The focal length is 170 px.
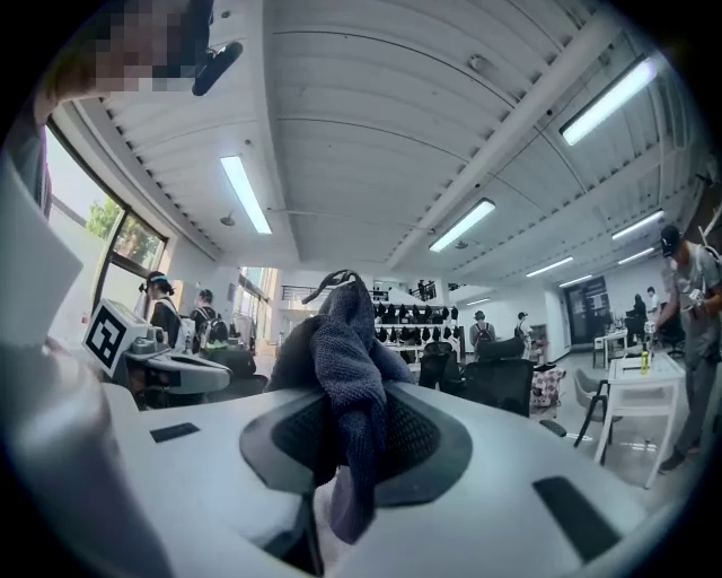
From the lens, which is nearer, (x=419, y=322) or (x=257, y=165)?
(x=257, y=165)

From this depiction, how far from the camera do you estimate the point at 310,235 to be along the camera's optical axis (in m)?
2.77

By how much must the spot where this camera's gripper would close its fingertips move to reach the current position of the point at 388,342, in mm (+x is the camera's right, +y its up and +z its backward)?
(490, -820, -2855)

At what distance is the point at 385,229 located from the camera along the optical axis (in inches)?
104.51

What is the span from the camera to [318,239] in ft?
9.63

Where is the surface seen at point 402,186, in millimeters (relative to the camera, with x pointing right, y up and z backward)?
(479, 1267, -1791)

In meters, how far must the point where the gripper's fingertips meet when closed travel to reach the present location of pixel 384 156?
1.94

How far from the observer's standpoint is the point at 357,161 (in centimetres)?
147.7

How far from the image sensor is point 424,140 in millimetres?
1205

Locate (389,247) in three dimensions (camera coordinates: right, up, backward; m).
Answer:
(0.547, 0.898, -3.222)

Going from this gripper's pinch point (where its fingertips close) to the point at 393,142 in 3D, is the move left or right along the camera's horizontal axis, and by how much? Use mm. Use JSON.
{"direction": "right", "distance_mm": 299}

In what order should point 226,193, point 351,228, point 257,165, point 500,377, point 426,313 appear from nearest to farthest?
point 500,377, point 257,165, point 226,193, point 351,228, point 426,313

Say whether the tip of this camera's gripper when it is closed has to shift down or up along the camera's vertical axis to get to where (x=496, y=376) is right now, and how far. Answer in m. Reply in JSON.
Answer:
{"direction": "down", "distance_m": 0.545}

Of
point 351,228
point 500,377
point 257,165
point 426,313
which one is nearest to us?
point 500,377

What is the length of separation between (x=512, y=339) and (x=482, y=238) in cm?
245.3

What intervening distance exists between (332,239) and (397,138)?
6.489 feet

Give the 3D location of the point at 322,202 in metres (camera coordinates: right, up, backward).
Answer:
(-0.520, 1.199, -2.047)

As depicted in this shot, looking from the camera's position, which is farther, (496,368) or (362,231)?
(362,231)

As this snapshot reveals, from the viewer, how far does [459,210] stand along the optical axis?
81.82 inches

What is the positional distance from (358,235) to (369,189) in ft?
3.34

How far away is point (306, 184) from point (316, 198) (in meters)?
0.24

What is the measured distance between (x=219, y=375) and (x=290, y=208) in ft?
7.88

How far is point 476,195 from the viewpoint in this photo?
5.807 ft

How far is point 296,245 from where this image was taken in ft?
9.19

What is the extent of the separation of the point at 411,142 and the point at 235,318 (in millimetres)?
5293

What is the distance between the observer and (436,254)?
340.1 centimetres

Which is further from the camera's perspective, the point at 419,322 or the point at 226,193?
the point at 419,322
